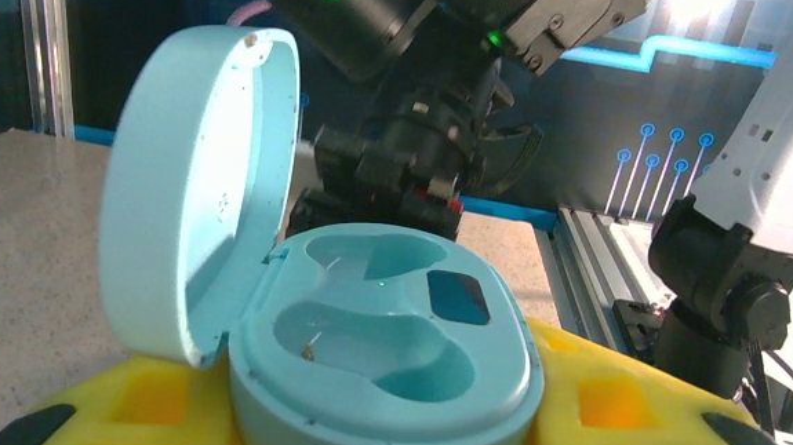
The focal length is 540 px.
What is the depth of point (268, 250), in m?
0.092
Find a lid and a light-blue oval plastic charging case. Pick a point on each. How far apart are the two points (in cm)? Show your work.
Lid: pixel (175, 274), depth ~ 5.6 cm
Light-blue oval plastic charging case: pixel (386, 369), depth ~ 6.9 cm
Gap in the image plane ~ 2.7 cm
Depth gap = 6.9 - 5.6 = 1.3 cm
Distance = sqrt(gap in the image plane**2 + depth gap**2) = sqrt(2.7**2 + 1.3**2) = 3.0 cm
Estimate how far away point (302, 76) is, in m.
0.716
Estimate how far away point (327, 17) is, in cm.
24.7
